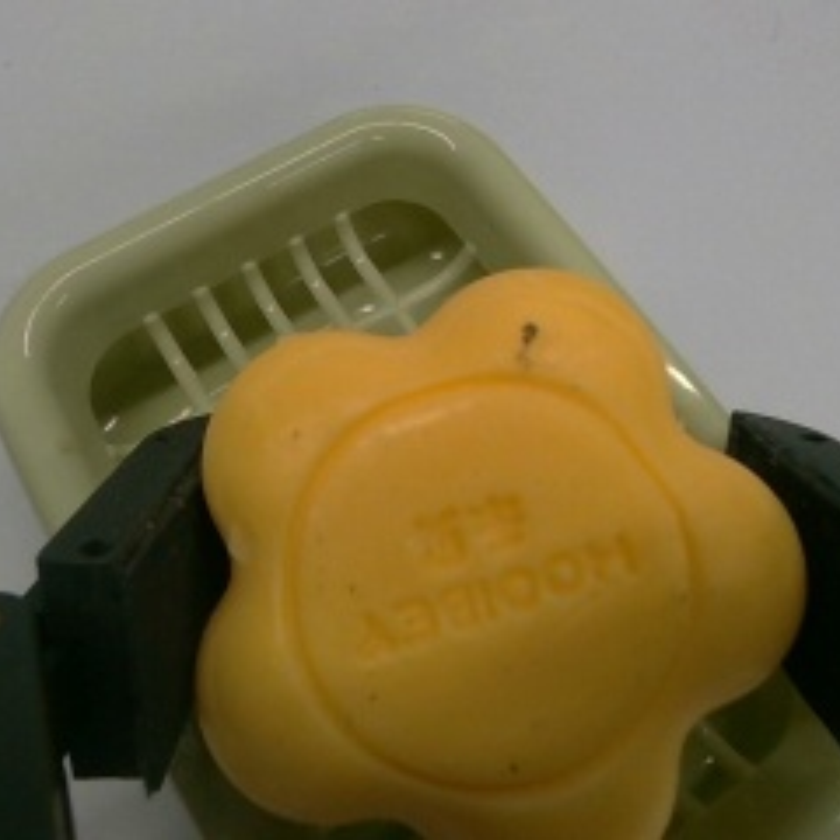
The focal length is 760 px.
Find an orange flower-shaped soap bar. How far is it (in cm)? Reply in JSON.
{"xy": [519, 582], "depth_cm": 6.5}
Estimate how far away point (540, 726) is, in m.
0.065
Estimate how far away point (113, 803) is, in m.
0.096
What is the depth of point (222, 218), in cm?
11.7
